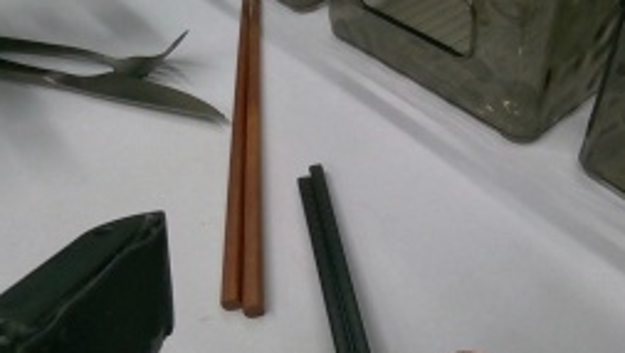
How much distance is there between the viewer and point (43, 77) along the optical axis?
338 mm

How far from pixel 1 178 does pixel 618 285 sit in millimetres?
288

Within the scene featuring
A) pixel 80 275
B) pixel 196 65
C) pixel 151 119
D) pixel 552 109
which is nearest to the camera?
pixel 80 275

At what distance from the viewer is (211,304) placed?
0.684ft

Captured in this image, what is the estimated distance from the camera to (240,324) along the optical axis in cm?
20.0

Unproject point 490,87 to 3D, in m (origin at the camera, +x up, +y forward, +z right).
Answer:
(0.039, 0.233, 0.079)

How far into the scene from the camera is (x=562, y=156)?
228 mm

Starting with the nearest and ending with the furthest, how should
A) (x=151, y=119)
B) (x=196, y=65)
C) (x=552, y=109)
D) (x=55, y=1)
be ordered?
(x=552, y=109), (x=151, y=119), (x=196, y=65), (x=55, y=1)

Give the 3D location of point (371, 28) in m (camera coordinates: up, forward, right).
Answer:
(0.079, 0.288, 0.032)

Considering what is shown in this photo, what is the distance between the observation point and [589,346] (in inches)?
6.60

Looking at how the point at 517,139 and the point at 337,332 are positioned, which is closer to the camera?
the point at 337,332

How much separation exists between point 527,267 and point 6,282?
0.212 m

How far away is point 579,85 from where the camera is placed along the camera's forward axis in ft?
0.768

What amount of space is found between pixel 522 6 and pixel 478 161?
0.227ft

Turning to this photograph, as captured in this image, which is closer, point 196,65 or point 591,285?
point 591,285

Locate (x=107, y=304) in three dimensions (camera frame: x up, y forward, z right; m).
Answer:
(-0.016, 0.068, -0.025)

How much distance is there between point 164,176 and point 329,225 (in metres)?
0.094

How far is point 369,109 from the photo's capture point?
27.3 centimetres

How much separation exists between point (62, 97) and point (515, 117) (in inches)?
10.05

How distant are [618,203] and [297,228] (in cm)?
13.2

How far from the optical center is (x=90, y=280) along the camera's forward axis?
0.217 ft

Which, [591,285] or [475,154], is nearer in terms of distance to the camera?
[591,285]

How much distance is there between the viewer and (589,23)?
8.21 inches
